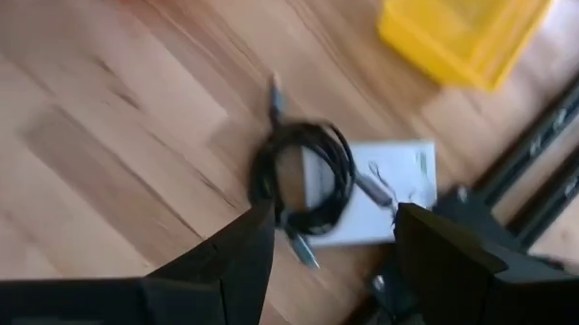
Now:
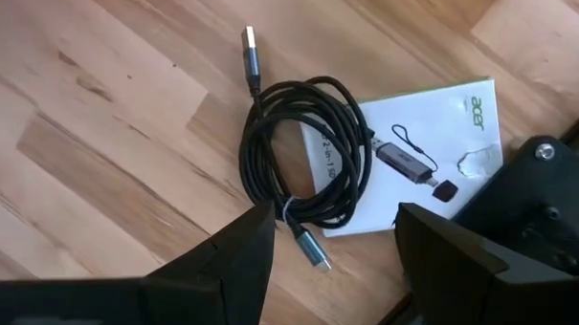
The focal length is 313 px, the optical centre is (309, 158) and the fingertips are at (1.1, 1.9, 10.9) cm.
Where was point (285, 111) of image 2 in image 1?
[294, 141]
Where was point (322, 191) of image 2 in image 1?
[314, 204]
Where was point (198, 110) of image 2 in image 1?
[217, 129]
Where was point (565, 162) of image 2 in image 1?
[473, 202]
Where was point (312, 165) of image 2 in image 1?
[308, 184]
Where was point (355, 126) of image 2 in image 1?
[345, 158]
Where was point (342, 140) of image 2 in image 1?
[336, 166]
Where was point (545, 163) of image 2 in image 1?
[462, 202]
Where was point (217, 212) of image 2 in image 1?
[216, 219]
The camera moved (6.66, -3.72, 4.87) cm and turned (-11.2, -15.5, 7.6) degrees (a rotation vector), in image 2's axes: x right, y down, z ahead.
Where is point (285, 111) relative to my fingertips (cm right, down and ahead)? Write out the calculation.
In image 1: (294, 141)
Lens distortion: small
Without the rotation = (294, 141) rotated by (11.2, 15.5, -7.6) degrees = (374, 73)
Disparity in x = 374 - 285 = 89 px
Pixels from centre = 374 - 309 = 65 px
Depth = (focal length * move right - pixels from centre * move ahead) / disparity = (313 * 6.66 - 65 * 4.87) / 89 = (2084.58 - 316.55) / 89 = 1768.03 / 89 = 19.9 cm
Right of the camera = (x - centre x) * depth / focal length = (285 - 309) * 19.9 / 313 = -1.5 cm
Down from the camera = (y - centre y) * depth / focal length = (111 - 158) * 19.9 / 313 = -3.0 cm
From the fingertips = (right, down, depth) - fingertips = (-1.5, -3.0, 19.9) - (1.1, 1.9, 10.9) = (-2.6, -4.9, 9.0) cm
Would the fingertips close on that exact spot? no
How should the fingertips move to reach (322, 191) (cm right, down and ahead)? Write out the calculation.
In image 1: (314, 204)
Lens distortion: small
Without the rotation = (314, 204) rotated by (11.2, 15.5, -7.6) degrees = (403, 136)
Disparity in x = 403 - 322 = 81 px
Pixels from centre = 403 - 309 = 94 px
Depth = (focal length * move right - pixels from centre * move ahead) / disparity = (313 * 6.66 - 94 * 4.87) / 81 = (2084.58 - 457.78) / 81 = 1626.8 / 81 = 20.1 cm
Right of the camera = (x - centre x) * depth / focal length = (322 - 309) * 20.1 / 313 = 0.8 cm
Down from the camera = (y - centre y) * depth / focal length = (191 - 158) * 20.1 / 313 = 2.1 cm
From the fingertips = (right, down, depth) - fingertips = (0.8, 2.1, 20.1) - (1.1, 1.9, 10.9) = (-0.3, 0.2, 9.2) cm
Would the fingertips close on that exact spot? no
